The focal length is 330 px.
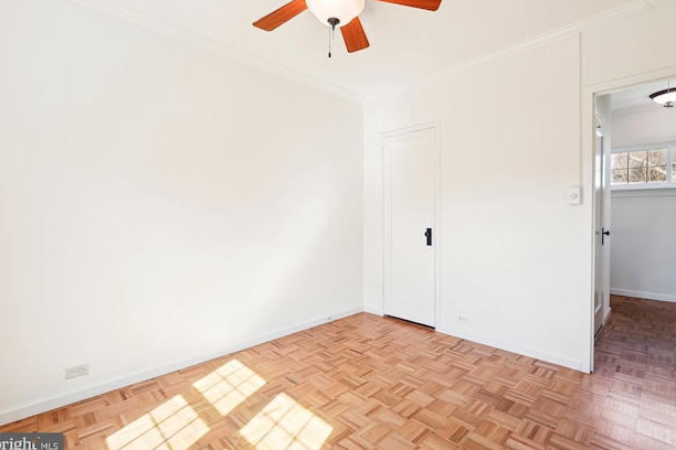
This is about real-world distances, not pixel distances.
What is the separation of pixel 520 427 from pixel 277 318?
7.33 ft

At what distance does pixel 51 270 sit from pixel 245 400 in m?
1.52

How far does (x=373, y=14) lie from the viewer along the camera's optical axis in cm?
244

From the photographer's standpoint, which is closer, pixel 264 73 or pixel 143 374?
pixel 143 374

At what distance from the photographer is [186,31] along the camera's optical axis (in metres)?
2.66

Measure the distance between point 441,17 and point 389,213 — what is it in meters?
2.12

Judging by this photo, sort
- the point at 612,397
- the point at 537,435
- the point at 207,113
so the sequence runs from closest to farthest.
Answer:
the point at 537,435
the point at 612,397
the point at 207,113

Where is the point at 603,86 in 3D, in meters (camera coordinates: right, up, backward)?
(2.02, 1.05, -2.51)

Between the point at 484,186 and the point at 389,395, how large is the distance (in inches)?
80.8

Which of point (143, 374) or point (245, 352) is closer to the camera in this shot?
point (143, 374)

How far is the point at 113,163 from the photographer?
2381 millimetres

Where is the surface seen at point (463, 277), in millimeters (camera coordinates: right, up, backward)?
(1260, -525, -3343)

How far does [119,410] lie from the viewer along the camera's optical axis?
2.16m

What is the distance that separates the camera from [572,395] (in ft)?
7.58

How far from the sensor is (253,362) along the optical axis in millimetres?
2875

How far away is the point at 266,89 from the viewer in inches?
128

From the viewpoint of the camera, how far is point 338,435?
75.9 inches

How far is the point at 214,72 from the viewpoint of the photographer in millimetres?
2879

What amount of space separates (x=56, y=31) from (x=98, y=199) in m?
1.10

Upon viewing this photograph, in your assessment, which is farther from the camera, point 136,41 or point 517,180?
point 517,180

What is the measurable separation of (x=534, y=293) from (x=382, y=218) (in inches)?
71.2

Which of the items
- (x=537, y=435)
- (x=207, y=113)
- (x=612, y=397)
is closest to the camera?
(x=537, y=435)

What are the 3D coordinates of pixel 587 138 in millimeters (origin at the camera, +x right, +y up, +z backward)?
(1950, 679, -2590)
